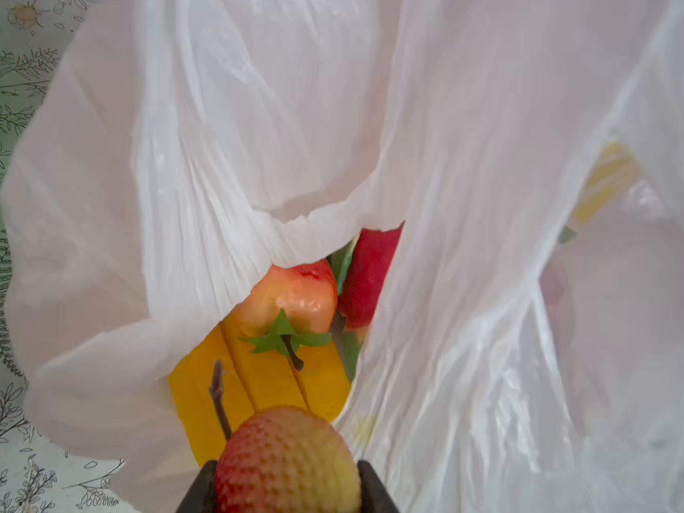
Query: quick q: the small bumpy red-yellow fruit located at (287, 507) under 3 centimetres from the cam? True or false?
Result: False.
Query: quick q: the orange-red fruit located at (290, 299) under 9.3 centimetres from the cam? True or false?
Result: False.
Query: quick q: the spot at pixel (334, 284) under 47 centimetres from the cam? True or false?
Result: True.
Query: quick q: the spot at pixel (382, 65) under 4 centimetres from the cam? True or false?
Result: False.
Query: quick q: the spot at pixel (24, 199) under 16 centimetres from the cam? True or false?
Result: True.
